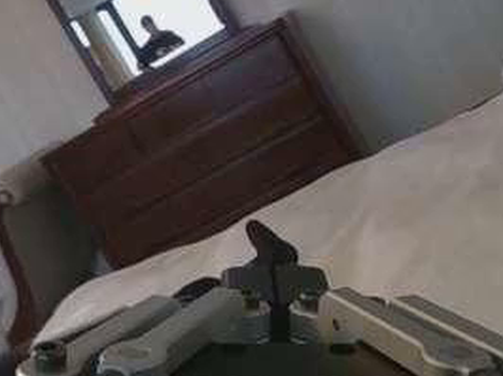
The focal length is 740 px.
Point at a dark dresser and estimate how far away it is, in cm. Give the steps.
Position in the image: (239, 127)
Edges: (80, 212), (319, 83)
Apparent size = √((319 - 80)² + (212 - 83)²) = 272 px
True size ≈ 113.4 cm
Distance = focal length · true size / apparent size = 740 · 113.4 / 272 = 308.5 cm
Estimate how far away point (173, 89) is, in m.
2.957
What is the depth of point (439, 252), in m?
0.789
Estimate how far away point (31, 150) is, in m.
3.579
